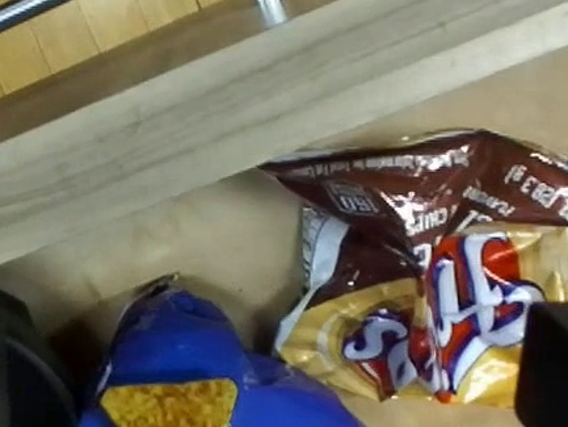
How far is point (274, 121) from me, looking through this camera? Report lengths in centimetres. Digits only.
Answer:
24.1
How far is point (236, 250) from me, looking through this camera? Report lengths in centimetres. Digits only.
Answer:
35.7
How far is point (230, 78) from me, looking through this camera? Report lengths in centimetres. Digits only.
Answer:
23.4
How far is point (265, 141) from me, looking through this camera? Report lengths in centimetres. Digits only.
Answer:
24.3
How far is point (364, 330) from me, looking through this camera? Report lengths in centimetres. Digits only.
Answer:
32.6
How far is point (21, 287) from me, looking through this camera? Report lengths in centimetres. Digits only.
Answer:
35.5
